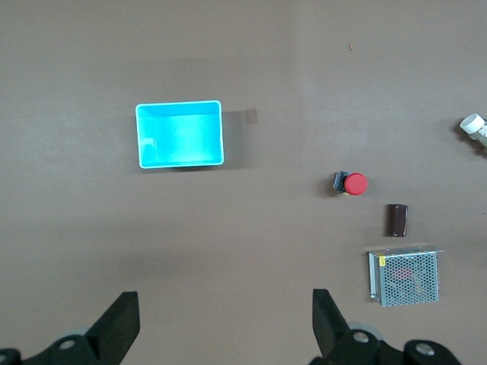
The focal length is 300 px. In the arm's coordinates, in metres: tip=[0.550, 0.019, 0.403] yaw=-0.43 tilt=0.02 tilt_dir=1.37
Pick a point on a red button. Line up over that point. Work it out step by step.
Red button: at (355, 182)
Spot straight below the gripper: (241, 202)
Gap right in the image: about 0.195 m
Gap up in the image: about 0.040 m
Image right, in the arm's axes = (cos(yaw), sin(yaw)) = (cos(-0.43), sin(-0.43)) = (0.909, -0.417)
Image up, in the arm's axes = (-sin(yaw), cos(yaw)) = (0.417, 0.909)
Move = gap right * image right + gap up * image up = 0.195 * (0.909, -0.417) + 0.040 * (0.417, 0.909) = (0.194, -0.045) m
Goal = tip + move = (0.550, 0.019) + (0.194, -0.045) = (0.744, -0.026) m
Distance to move = sqrt(0.194^2 + (-0.045)^2) = 0.199 m
Already lined up (within 0.02 m)? 0.199 >= 0.02, so no
